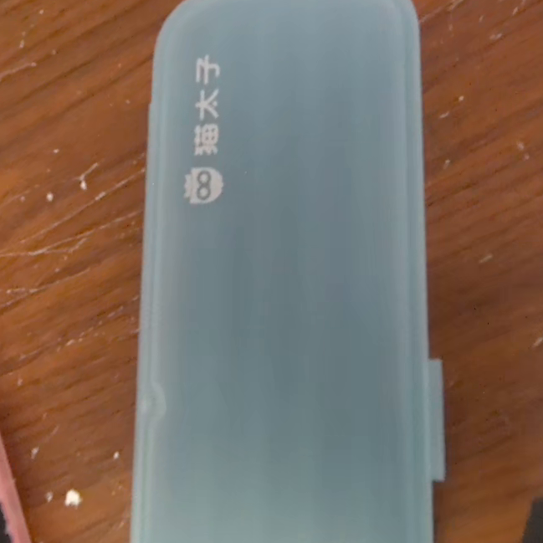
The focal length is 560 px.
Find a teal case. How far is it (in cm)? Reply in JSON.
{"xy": [287, 429], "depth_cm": 13.4}
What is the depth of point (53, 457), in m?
0.170
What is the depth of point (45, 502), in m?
0.168
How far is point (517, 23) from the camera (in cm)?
15.3
